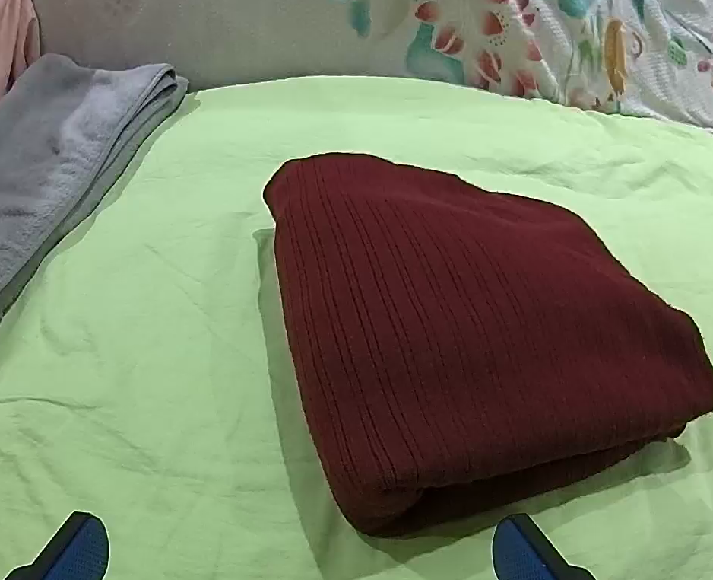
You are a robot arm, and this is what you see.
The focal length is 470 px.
Please report how much more distance separates the camera from pixel (x=299, y=115) than from pixel (x=354, y=310). I need it in centimetres. Leave out the unit.
=> 31.7
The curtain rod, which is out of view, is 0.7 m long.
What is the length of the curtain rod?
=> 0.7 m
What depth would a depth sensor at the camera report for the folded garment at (x=470, y=342) (centimetres)? Leave out the unit.
=> 20.8
The green sheet at (x=158, y=419) is how far from the folded garment at (x=470, y=342) (centimetres)? Leave out the unit.
=> 17.0
Taking pixel (x=155, y=447) as the reference, how far behind it is pixel (x=423, y=49) in depth (centimetres)? Leave out the unit.
=> 37.2
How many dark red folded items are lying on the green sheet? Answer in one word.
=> One
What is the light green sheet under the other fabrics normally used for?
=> It is normally used to cover a bed or mattress.
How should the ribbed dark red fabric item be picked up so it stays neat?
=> Support it from underneath, keeping it folded.
